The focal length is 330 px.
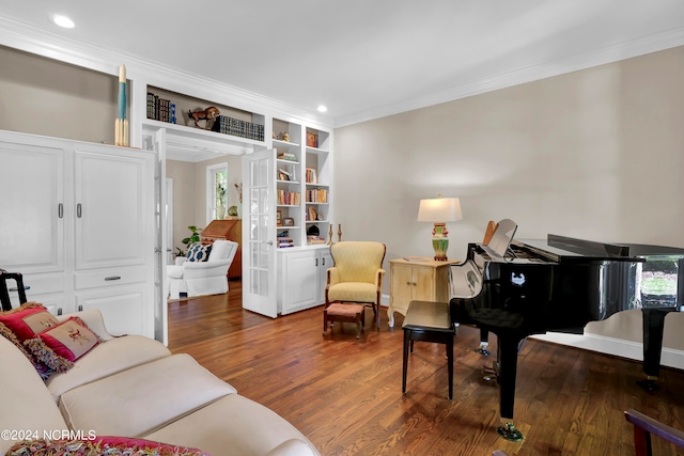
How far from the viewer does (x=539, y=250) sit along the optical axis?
88.5 inches

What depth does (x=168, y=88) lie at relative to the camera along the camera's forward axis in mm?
3369

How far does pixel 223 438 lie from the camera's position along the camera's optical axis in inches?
43.9

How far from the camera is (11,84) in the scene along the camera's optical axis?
2604 mm

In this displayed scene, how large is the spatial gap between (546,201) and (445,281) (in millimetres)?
1283

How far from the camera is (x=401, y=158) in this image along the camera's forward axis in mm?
4406

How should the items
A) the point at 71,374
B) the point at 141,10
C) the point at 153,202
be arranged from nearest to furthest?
the point at 71,374 < the point at 141,10 < the point at 153,202

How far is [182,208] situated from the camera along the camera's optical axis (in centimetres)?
801

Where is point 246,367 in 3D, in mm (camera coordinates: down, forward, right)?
(1143, 2715, -781)

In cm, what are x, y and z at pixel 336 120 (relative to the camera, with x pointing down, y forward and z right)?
(-164, 507, -9)

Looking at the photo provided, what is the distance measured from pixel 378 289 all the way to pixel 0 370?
10.1ft

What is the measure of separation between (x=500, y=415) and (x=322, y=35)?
2984 mm

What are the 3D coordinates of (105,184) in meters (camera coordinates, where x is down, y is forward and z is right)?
(-0.34, 2.60, -1.85)

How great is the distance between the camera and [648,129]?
2826 millimetres

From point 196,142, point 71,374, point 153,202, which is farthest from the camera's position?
point 196,142

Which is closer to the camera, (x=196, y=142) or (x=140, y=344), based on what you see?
(x=140, y=344)

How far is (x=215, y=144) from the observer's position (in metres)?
3.94

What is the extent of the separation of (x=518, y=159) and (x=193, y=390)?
352 cm

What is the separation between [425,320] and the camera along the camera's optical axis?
235cm

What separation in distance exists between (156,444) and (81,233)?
7.91 feet

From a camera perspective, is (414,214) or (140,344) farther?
(414,214)

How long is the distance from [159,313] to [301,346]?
1.34 meters

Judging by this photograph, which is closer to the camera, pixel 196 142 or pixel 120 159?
pixel 120 159
